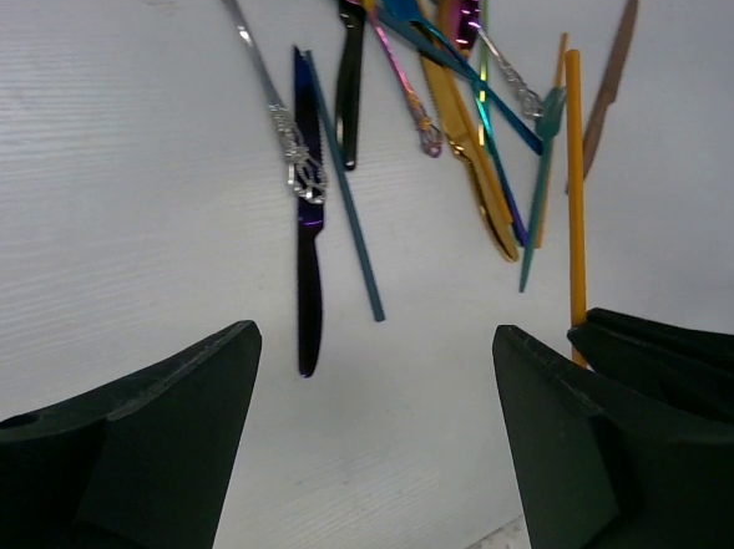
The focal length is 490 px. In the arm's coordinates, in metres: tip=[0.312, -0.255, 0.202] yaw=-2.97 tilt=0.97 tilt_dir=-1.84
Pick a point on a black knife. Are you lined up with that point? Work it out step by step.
Black knife: at (353, 15)
Where the gripper would land if lowered vertically: (233, 295)
Offset right in the picture ≈ 0.073 m
Offset up in the picture ≈ 0.183 m
Picture right, in the arm's axes = (cos(yaw), sin(yaw)) = (cos(-2.97), sin(-2.97)) = (-0.985, -0.171)
Picture up, in the arm's axes = (-sin(yaw), cos(yaw)) = (0.171, -0.985)
Move = offset right · picture right + offset up · picture up = 0.073 · (-0.985, -0.171) + 0.183 · (0.171, -0.985) = (-0.041, -0.193) m
Goal = tip + move = (0.312, -0.255) + (-0.041, -0.193) = (0.271, -0.448) m
Length of the move = √((-0.041)² + (-0.193)²) = 0.197 m
Lined up (within 0.02 m)? 0.197 ≥ 0.02, so no
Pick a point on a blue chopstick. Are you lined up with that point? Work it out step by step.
Blue chopstick: at (375, 300)
Where the gripper would land if lowered vertically: (233, 295)
Offset right in the picture ≈ 0.096 m
Offset up in the picture ≈ -0.007 m
Picture right, in the arm's axes = (cos(yaw), sin(yaw)) = (cos(-2.97), sin(-2.97)) = (-0.985, -0.171)
Picture up, in the arm's axes = (-sin(yaw), cos(yaw)) = (0.171, -0.985)
Move = offset right · picture right + offset up · picture up = 0.096 · (-0.985, -0.171) + (-0.007) · (0.171, -0.985) = (-0.096, -0.010) m
Goal = tip + move = (0.312, -0.255) + (-0.096, -0.010) = (0.216, -0.265) m
Length of the move = √((-0.096)² + (-0.010)²) = 0.097 m
Lined up (within 0.02 m)? 0.097 ≥ 0.02, so no
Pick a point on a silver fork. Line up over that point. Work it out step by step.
Silver fork: at (305, 176)
Where the gripper would land if lowered vertically: (233, 295)
Offset right in the picture ≈ 0.043 m
Offset up in the picture ≈ 0.076 m
Picture right, in the arm's axes = (cos(yaw), sin(yaw)) = (cos(-2.97), sin(-2.97)) = (-0.985, -0.171)
Picture up, in the arm's axes = (-sin(yaw), cos(yaw)) = (0.171, -0.985)
Move = offset right · picture right + offset up · picture up = 0.043 · (-0.985, -0.171) + 0.076 · (0.171, -0.985) = (-0.029, -0.082) m
Goal = tip + move = (0.312, -0.255) + (-0.029, -0.082) = (0.283, -0.337) m
Length of the move = √((-0.029)² + (-0.082)²) = 0.087 m
Lined up before moving (within 0.02 m)? 0.087 ≥ 0.02, so no
